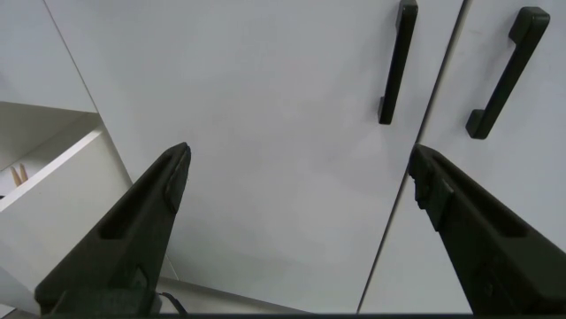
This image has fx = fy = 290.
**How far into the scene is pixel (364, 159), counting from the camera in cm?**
31.5

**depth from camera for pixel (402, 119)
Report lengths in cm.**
27.3

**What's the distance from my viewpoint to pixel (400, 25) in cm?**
21.1

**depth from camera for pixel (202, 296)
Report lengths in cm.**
62.0

